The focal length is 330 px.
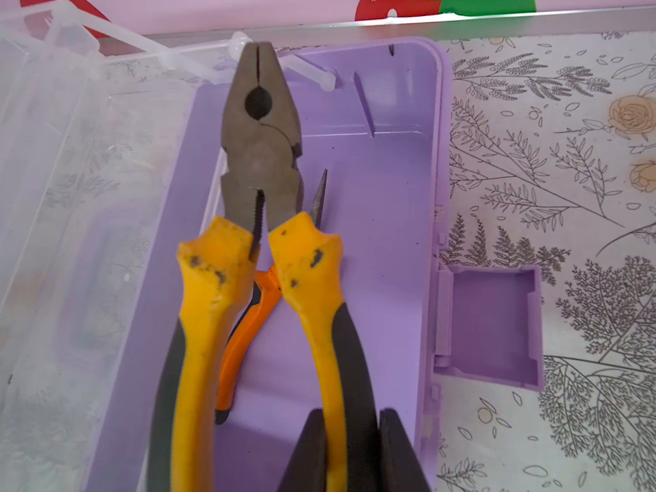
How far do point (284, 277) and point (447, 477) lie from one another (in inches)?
6.21

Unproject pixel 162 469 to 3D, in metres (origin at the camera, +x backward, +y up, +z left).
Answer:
(-0.081, -0.048, 0.037)

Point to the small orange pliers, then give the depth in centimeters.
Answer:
(244, 341), 22.7 centimeters

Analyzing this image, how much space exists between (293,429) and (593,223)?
0.702ft

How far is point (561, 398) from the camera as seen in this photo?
16.9cm

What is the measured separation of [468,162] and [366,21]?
0.172 meters

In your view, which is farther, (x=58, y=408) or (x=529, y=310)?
(x=58, y=408)

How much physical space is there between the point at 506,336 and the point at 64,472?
0.312 metres

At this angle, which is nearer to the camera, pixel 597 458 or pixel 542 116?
pixel 597 458

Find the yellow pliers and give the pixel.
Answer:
[262, 154]

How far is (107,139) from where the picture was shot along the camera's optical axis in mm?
343

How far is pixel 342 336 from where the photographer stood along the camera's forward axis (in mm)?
87

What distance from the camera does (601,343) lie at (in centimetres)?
16.8

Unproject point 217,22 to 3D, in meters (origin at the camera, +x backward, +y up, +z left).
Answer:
(-0.352, 0.217, 0.113)

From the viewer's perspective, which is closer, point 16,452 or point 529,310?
point 529,310

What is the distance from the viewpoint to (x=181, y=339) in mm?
89

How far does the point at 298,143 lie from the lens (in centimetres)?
10.4

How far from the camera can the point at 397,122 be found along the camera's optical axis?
22.9 cm

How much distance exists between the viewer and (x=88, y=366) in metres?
0.277

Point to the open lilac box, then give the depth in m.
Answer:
(393, 270), 0.215 m
